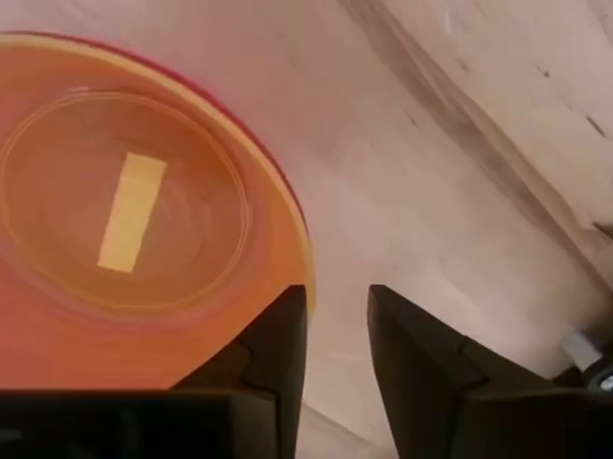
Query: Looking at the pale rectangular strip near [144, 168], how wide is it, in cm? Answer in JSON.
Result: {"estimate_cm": 1.3}
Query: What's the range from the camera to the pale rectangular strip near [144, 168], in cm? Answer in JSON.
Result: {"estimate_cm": 14.3}
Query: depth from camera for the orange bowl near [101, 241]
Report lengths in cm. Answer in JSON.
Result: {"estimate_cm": 15.4}
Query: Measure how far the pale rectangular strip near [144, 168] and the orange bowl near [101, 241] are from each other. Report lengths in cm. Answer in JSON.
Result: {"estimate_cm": 3.4}
